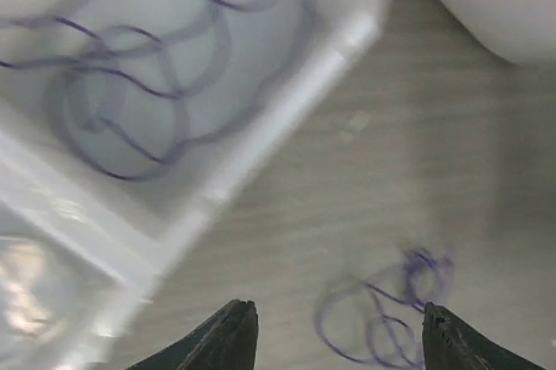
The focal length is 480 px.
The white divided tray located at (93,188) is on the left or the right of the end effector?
For the white divided tray located at (93,188), it's left.
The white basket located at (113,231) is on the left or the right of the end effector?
For the white basket located at (113,231), it's left.
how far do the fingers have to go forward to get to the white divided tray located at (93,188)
About 62 millimetres.
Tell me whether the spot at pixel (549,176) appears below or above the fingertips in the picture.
In the picture, the spot at pixel (549,176) is above the fingertips.
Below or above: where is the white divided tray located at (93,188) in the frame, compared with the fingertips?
The white divided tray located at (93,188) appears above the fingertips in the frame.
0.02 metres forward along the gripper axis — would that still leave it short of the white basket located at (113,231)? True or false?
True.
